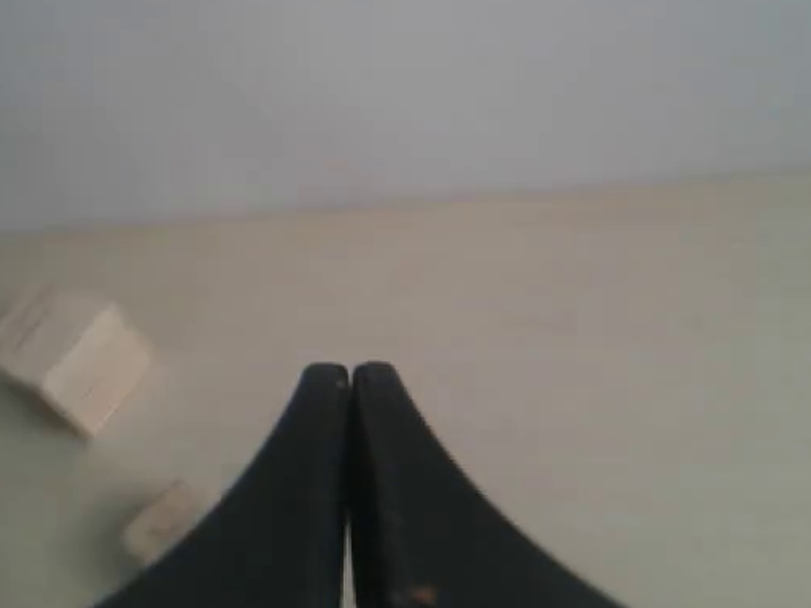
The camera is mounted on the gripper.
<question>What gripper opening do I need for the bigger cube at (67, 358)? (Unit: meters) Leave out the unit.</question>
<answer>0.107</answer>
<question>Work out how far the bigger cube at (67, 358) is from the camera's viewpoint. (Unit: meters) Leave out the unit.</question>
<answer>0.543</answer>
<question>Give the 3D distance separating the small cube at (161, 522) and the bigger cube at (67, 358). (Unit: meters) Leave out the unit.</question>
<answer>0.135</answer>
